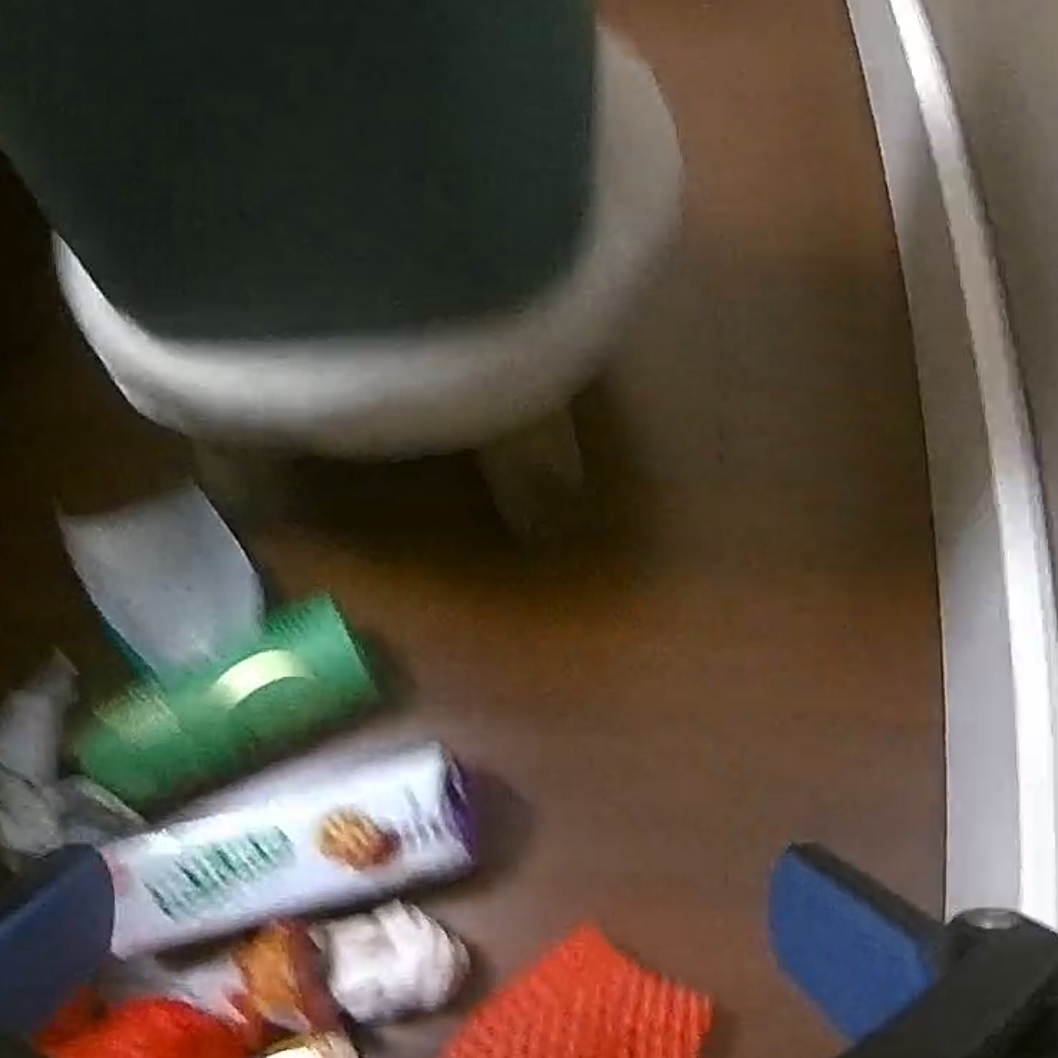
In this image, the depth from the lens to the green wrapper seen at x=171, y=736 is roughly 472 millimeters.
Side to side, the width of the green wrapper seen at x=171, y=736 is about 54 millimeters.
